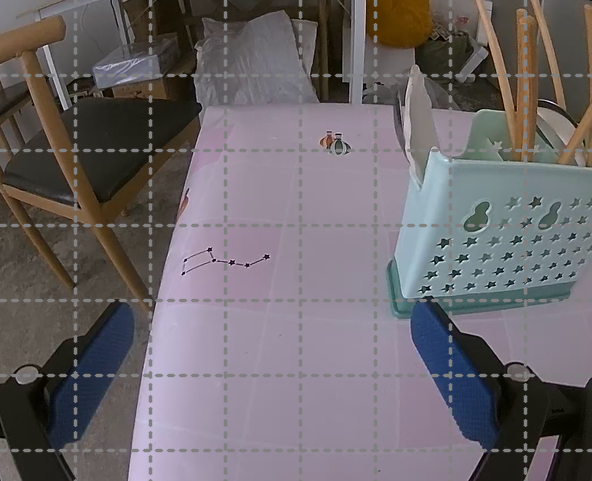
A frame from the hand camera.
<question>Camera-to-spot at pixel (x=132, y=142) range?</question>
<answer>57.2 centimeters</answer>
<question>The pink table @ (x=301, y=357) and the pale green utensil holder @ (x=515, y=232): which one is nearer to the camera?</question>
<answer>The pale green utensil holder</answer>
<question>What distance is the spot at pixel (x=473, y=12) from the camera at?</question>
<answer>154.9 centimeters</answer>
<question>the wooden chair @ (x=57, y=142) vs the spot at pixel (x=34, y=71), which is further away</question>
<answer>The wooden chair @ (x=57, y=142)</answer>
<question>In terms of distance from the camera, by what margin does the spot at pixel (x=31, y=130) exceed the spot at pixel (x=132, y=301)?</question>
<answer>46.1 centimeters</answer>
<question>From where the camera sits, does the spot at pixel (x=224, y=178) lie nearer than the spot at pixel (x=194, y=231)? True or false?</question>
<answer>False</answer>
